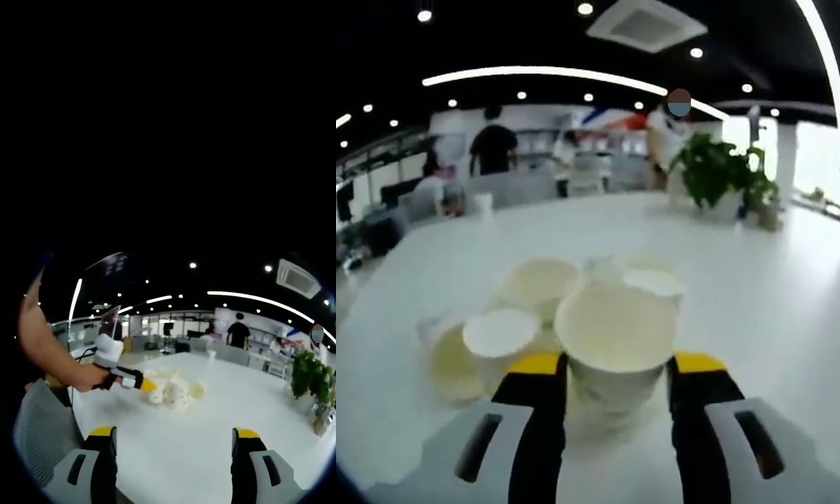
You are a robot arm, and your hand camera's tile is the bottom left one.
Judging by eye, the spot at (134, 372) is 31.3 centimeters from the camera.
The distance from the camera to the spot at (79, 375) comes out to 20.7 centimeters.
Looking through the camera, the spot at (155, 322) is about 563.4 centimeters away.
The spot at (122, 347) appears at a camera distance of 26.8 centimeters.
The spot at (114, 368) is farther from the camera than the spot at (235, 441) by 18.6 centimeters.
